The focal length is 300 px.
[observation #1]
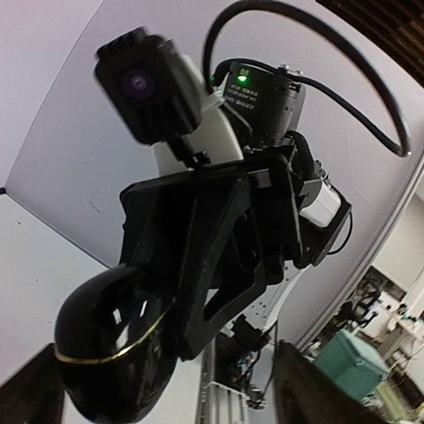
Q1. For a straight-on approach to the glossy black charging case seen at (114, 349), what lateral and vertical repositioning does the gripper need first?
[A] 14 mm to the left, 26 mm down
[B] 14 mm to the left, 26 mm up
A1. [B]

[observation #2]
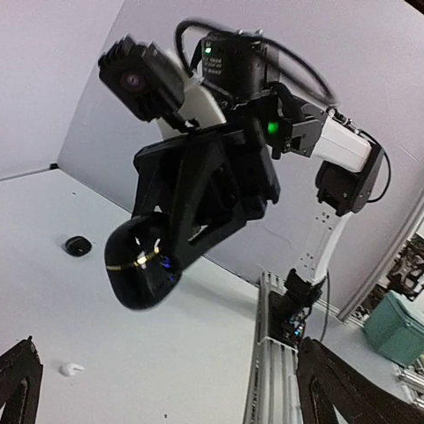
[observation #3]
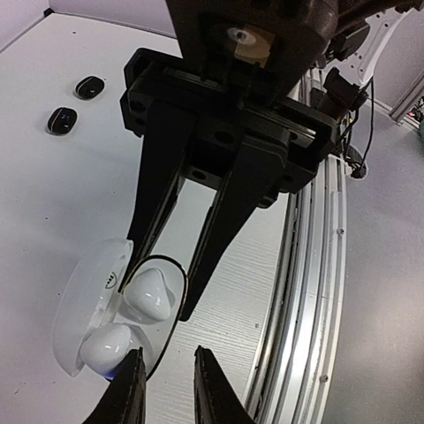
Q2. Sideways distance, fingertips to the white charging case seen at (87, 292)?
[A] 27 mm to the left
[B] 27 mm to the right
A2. [A]

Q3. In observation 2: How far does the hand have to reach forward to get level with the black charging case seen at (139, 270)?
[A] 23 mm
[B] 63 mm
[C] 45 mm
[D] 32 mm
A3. [B]

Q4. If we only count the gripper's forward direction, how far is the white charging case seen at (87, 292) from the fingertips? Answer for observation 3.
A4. 10 mm

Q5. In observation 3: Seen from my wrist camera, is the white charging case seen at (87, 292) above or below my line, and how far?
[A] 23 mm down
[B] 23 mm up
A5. [B]

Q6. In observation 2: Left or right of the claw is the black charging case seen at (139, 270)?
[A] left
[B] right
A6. [A]

